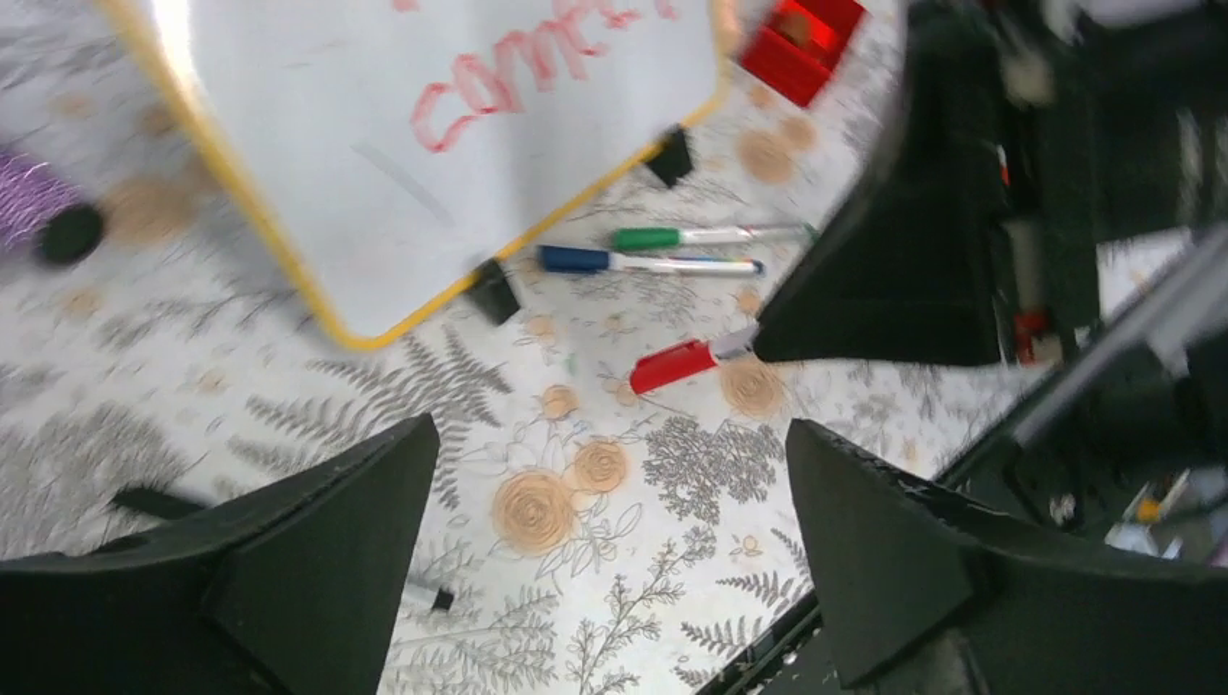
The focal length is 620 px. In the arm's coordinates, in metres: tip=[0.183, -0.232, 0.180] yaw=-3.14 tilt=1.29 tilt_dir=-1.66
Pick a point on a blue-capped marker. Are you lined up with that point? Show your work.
Blue-capped marker: pixel (585, 261)
Spot straight below the gripper: (501, 524)
Error right in the image: about 0.034 m
Error up in the image: about 0.143 m
Image right, in the arm's axes = (cos(yaw), sin(yaw)) = (cos(-3.14), sin(-3.14)) = (-1.000, -0.002)
Image up, in the arm's axes = (-sin(yaw), cos(yaw)) = (0.002, -1.000)
Move = error right * image right + error up * image up = 0.034 * (-1.000, -0.002) + 0.143 * (0.002, -1.000) = (-0.034, -0.143) m
Goal = tip + move = (0.183, -0.232) + (-0.034, -0.143) = (0.149, -0.375) m
Distance to move = sqrt((-0.034)^2 + (-0.143)^2) = 0.147 m
Lined up (within 0.02 m)? 0.147 >= 0.02, so no
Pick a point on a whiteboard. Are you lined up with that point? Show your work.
Whiteboard: pixel (407, 126)
Spot straight below the gripper: (501, 524)
Error right in the image: about -0.064 m
Error up in the image: about 0.152 m
Image right, in the arm's axes = (cos(yaw), sin(yaw)) = (cos(-3.14), sin(-3.14)) = (-1.000, -0.002)
Image up, in the arm's axes = (-sin(yaw), cos(yaw)) = (0.002, -1.000)
Move = error right * image right + error up * image up = -0.064 * (-1.000, -0.002) + 0.152 * (0.002, -1.000) = (0.064, -0.152) m
Goal = tip + move = (0.183, -0.232) + (0.064, -0.152) = (0.247, -0.384) m
Distance to move = sqrt(0.064^2 + (-0.152)^2) = 0.165 m
Lined up (within 0.02 m)? 0.165 >= 0.02, so no
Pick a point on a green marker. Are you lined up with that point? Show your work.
Green marker: pixel (633, 238)
Spot straight below the gripper: (501, 524)
Error right in the image: about 0.063 m
Error up in the image: about 0.164 m
Image right, in the arm's axes = (cos(yaw), sin(yaw)) = (cos(-3.14), sin(-3.14)) = (-1.000, -0.002)
Image up, in the arm's axes = (-sin(yaw), cos(yaw)) = (0.002, -1.000)
Move = error right * image right + error up * image up = 0.063 * (-1.000, -0.002) + 0.164 * (0.002, -1.000) = (-0.063, -0.164) m
Goal = tip + move = (0.183, -0.232) + (-0.063, -0.164) = (0.120, -0.396) m
Distance to move = sqrt((-0.063)^2 + (-0.164)^2) = 0.176 m
Lined up (within 0.02 m)? 0.176 >= 0.02, so no
